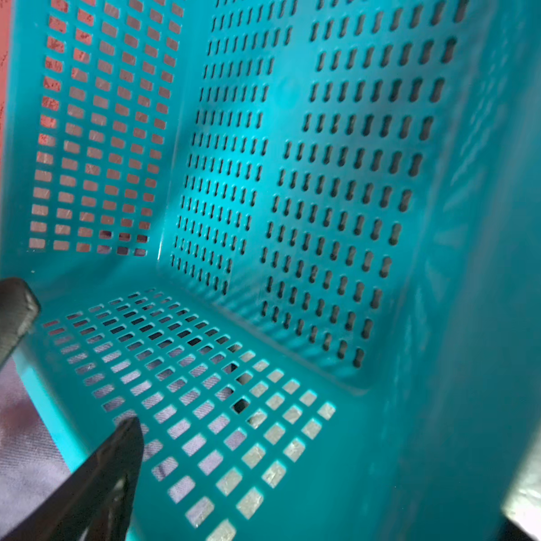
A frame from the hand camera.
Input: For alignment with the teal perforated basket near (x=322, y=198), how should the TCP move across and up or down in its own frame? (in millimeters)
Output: You'd move 33 mm to the right and 43 mm up.
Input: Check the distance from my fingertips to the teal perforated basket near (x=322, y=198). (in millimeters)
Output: My estimate: 120 mm.
